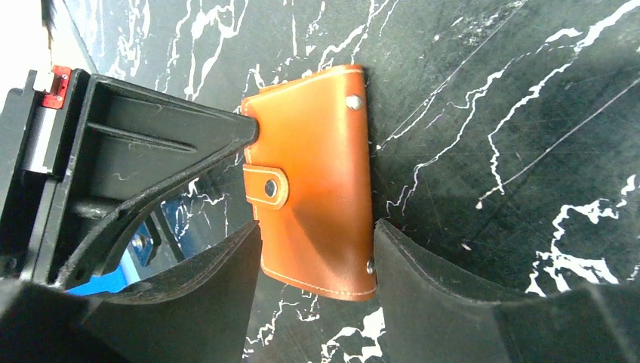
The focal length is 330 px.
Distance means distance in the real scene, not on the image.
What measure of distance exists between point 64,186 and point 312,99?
0.118 m

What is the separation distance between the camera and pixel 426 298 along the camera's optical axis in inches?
3.00

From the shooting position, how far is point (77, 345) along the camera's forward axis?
1.66 inches

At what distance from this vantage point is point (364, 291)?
0.150 m

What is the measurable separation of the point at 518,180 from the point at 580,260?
3.1 cm

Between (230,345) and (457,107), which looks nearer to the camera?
(230,345)

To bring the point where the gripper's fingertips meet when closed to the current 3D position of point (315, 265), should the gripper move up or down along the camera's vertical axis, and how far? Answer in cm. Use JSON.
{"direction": "down", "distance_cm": 2.1}

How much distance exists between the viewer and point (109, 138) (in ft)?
0.530

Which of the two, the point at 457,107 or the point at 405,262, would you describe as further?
the point at 457,107

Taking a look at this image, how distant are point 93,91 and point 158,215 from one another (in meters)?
0.228

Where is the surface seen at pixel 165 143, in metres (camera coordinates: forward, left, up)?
(0.168, 0.080, 0.021)

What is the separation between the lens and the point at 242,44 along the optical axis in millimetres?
195

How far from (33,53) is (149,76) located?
40.2 cm

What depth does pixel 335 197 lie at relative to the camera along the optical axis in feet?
0.484

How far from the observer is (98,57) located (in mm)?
379

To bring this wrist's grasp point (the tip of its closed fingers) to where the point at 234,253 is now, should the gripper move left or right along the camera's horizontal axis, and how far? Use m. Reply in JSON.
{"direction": "left", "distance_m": 0.025}

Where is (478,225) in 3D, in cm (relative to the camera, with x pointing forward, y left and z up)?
(12.2, -5.9, -1.5)

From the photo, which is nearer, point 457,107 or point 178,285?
point 178,285

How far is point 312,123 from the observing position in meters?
0.150

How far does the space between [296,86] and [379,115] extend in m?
0.042

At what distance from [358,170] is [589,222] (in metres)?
0.081

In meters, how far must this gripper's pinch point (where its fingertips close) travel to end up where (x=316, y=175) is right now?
0.024

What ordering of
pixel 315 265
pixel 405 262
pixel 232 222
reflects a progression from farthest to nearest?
pixel 232 222 > pixel 315 265 > pixel 405 262

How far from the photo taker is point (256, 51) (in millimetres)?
188

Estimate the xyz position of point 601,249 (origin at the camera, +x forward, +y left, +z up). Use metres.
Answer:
(0.098, -0.086, -0.020)

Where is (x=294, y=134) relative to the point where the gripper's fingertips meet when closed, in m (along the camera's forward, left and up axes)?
(0.010, 0.011, 0.043)

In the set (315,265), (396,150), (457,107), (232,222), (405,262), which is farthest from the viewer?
(232,222)
